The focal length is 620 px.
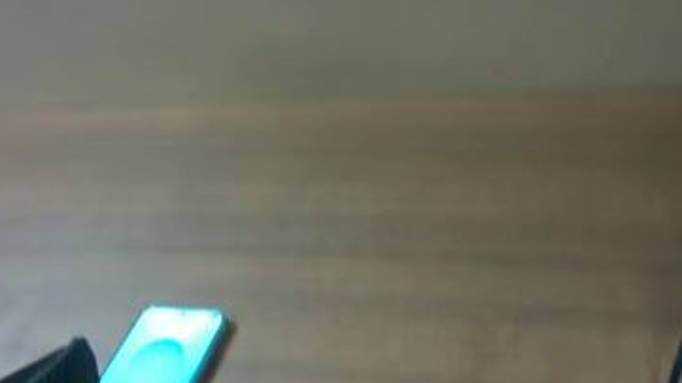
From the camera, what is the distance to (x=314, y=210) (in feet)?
1.743

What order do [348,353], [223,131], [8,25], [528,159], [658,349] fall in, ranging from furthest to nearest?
[8,25] → [223,131] → [528,159] → [348,353] → [658,349]

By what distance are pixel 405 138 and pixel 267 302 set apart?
21.9 cm

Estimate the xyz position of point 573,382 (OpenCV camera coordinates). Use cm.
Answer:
(13.9, 11.3, 36.0)

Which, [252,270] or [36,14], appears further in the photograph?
[36,14]

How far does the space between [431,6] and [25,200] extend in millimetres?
440

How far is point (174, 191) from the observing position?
0.594 metres

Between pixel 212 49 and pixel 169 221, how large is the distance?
21.0 cm

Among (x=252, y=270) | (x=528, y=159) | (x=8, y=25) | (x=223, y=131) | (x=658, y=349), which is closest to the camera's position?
(x=658, y=349)

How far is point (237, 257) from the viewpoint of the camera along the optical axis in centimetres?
50.5

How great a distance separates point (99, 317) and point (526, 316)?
314 millimetres

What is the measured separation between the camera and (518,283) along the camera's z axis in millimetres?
426

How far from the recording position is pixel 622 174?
49.1cm

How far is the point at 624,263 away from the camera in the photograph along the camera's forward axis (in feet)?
1.377

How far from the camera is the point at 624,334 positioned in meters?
0.376

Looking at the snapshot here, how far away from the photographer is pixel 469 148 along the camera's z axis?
1.834ft

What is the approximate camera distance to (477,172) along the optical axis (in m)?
0.530

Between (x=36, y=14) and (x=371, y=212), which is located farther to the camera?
(x=36, y=14)

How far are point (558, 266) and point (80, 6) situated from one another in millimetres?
556

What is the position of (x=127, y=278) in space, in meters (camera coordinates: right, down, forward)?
(-0.169, 0.069, 0.511)

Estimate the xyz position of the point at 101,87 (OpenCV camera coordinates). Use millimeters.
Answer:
(-279, -123, 739)

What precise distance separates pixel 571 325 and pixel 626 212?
11.9cm

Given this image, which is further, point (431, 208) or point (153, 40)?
point (153, 40)
